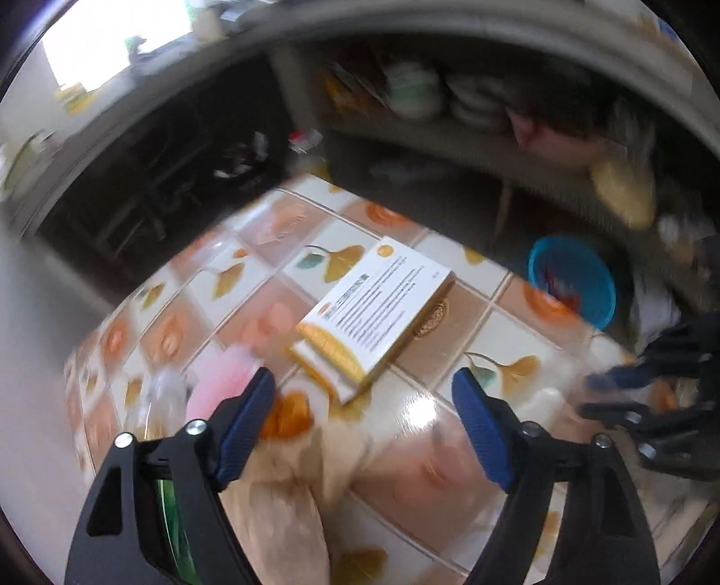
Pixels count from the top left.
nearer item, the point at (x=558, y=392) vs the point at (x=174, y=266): The point at (x=558, y=392).
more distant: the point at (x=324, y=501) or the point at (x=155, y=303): The point at (x=155, y=303).
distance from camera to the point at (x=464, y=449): 170 mm.
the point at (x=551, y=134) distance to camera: 386 mm.
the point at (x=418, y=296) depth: 207 mm.
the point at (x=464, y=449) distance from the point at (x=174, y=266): 411 mm.
